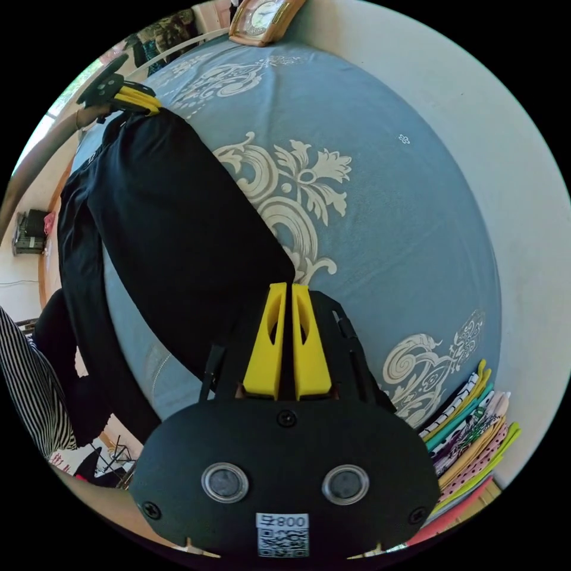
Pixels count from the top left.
Input: How far does the point at <350, 408> lie from the point of view of this shot (centimetres)?
Output: The point at <350, 408> sits about 4.6 cm away.
Input: How far away does the point at <273, 424> sit from the point where this was shot (centimetres)?
Output: Roughly 4.2 cm from the viewpoint.
Input: Based on this photo, what's the distance between the point at <230, 437> and the point at <270, 359> (centimetres)?
Output: Estimated: 3.6 cm.
Input: Report the depth value at the point at <270, 427>. Use centimetres.
Output: Looks like 4.2 cm.
Input: Estimate the camera's range to the point at <297, 431>. Use centimetres.
Output: Approximately 4.1 cm.
Input: Distance of the point at <313, 361> from the lens (centimetres)?
Output: Its depth is about 6.9 cm.
Input: Estimate how far the point at <313, 361> lies from the point at <297, 431> in the physical scene. Use centimetres.
Output: The distance is about 3.2 cm.
Input: Has the point at <270, 359> got more than 4.3 cm of space between it and the camera? True or false?
Output: true
